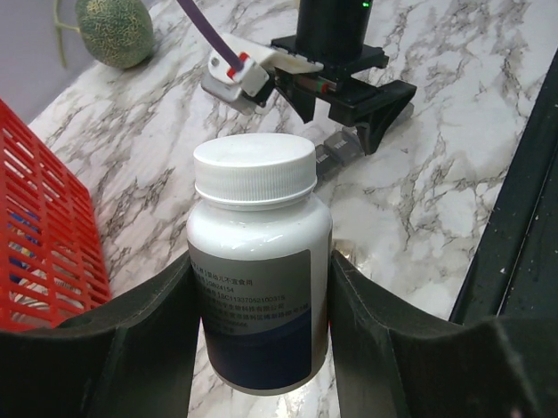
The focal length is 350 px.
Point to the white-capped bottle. [255, 217]
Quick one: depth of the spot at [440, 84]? Roughly 44.9 cm from the viewpoint.
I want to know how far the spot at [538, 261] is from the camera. Roughly 32.4 cm.
